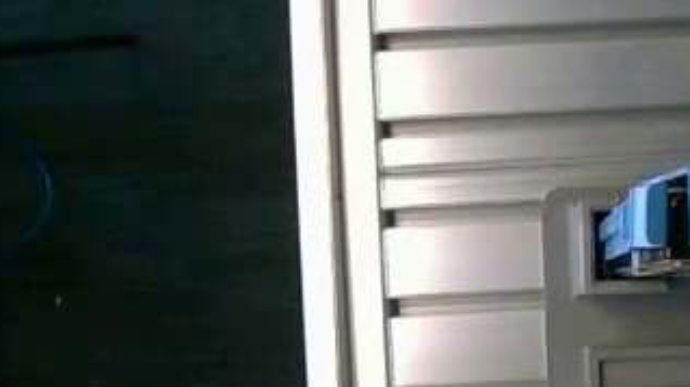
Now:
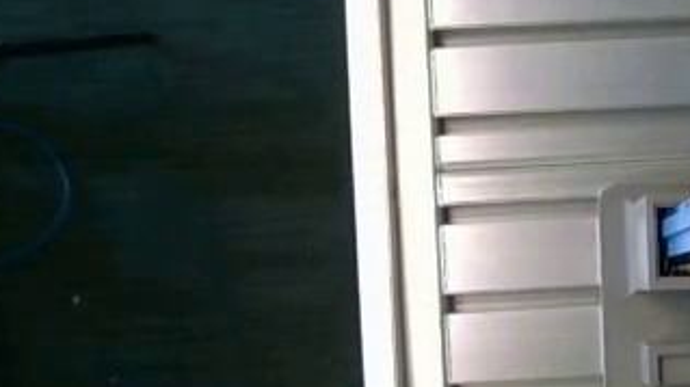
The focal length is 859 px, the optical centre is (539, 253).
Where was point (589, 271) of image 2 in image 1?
[533, 274]
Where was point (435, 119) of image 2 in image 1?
[380, 123]
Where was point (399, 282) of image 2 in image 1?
[344, 285]
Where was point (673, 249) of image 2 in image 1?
[609, 253]
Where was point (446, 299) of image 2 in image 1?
[390, 302]
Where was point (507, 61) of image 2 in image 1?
[452, 64]
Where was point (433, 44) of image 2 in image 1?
[378, 47]
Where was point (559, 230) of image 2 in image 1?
[503, 233]
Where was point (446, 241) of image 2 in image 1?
[390, 244]
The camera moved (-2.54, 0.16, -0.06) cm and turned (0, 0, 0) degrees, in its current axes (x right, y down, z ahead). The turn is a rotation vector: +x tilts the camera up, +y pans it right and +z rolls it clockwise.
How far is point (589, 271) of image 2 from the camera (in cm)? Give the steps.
Same point in image 1: (533, 274)
Lens distortion: small
Corrected for the turn = (533, 274) rotated by (0, 0, 0) degrees = (533, 274)
Disparity in x = 533 - 589 = -56 px
Pixels from centre = 533 - 539 = -6 px
Depth = (focal length · move right - pixels from centre · move ahead) / disparity = (859 · (-2.54) - (-6) · (-0.06)) / (-56) = (-2181.86 - 0.36) / (-56) = -2182.22 / (-56) = 39.0 cm
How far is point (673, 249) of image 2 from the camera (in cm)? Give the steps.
Same point in image 1: (609, 253)
Lens distortion: small
Corrected for the turn = (609, 253) rotated by (0, 0, 0) degrees = (609, 253)
Disparity in x = 609 - 673 = -64 px
Pixels from centre = 609 - 539 = 70 px
Depth = (focal length · move right - pixels from centre · move ahead) / disparity = (859 · (-2.54) - 70 · (-0.06)) / (-64) = (-2181.86 - (-4.2)) / (-64) = -2177.66 / (-64) = 34.0 cm
